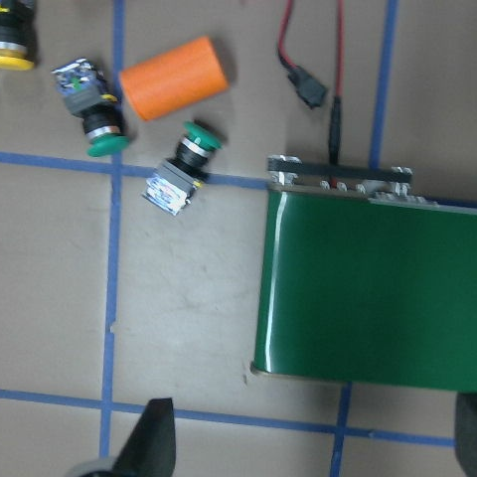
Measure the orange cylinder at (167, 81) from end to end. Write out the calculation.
True span ≈ 8.2 cm
Opposite edges: (126, 99), (218, 61)
Span in the image = √((218 - 126)² + (99 - 61)²) = 100 px
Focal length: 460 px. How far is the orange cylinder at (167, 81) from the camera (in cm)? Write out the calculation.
Distance = focal length · true span / span in the image = 460 · 8.2 / 100 = 37.7 cm
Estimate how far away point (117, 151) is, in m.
0.42
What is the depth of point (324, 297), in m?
0.38
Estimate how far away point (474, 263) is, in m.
0.37
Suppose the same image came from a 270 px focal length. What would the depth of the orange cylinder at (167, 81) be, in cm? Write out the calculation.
Distance = focal length · true span / span in the image = 270 · 8.2 / 100 = 22.1 cm
